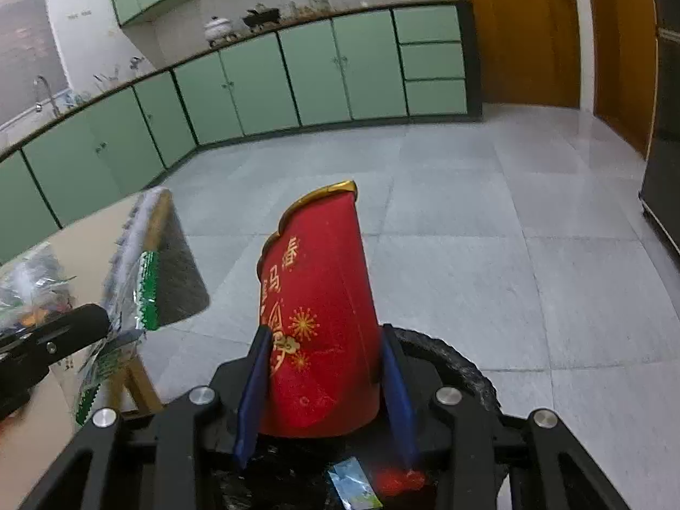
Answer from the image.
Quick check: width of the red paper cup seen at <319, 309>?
about 4.1cm

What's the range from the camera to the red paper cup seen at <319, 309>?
about 10.1cm

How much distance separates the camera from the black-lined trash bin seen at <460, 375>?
about 34.2cm

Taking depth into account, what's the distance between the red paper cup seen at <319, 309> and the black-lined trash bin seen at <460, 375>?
about 31.2cm

